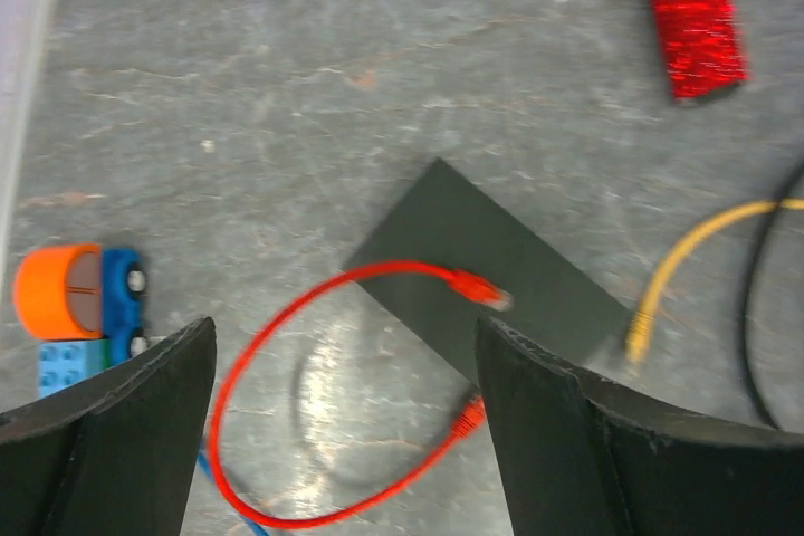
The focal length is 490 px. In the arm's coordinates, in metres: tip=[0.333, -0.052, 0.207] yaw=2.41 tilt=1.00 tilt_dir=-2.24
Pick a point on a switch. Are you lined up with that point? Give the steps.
Switch: at (446, 223)
Going straight down, the gripper lands at: (375, 329)
Offset right in the image: about 0.048 m
Offset up in the image: about 0.068 m
Image right, in the arm's axes = (cos(yaw), sin(yaw)) = (cos(2.41), sin(2.41)) = (-0.744, 0.668)
Image up, in the arm's axes = (-sin(yaw), cos(yaw)) = (-0.668, -0.744)
Move = offset right * image right + offset up * image up = 0.048 * (-0.744, 0.668) + 0.068 * (-0.668, -0.744) = (-0.081, -0.019) m
Goal = tip + move = (0.333, -0.052) + (-0.081, -0.019) = (0.252, -0.071) m
Length of the move = sqrt((-0.081)^2 + (-0.019)^2) = 0.083 m
Lined up (within 0.02 m)? 0.083 >= 0.02, so no
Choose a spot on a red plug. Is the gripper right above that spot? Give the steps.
Red plug: at (480, 290)
Going straight down, the gripper lands at: (375, 329)
Offset right in the image: about 0.067 m
Offset up in the image: about 0.024 m
Image right, in the arm's axes = (cos(yaw), sin(yaw)) = (cos(2.41), sin(2.41)) = (-0.744, 0.668)
Image up, in the arm's axes = (-sin(yaw), cos(yaw)) = (-0.668, -0.744)
Move = offset right * image right + offset up * image up = 0.067 * (-0.744, 0.668) + 0.024 * (-0.668, -0.744) = (-0.066, 0.027) m
Goal = tip + move = (0.333, -0.052) + (-0.066, 0.027) = (0.267, -0.025) m
Length of the move = sqrt((-0.066)^2 + 0.027^2) = 0.071 m
Lined up (within 0.02 m)? 0.071 >= 0.02, so no
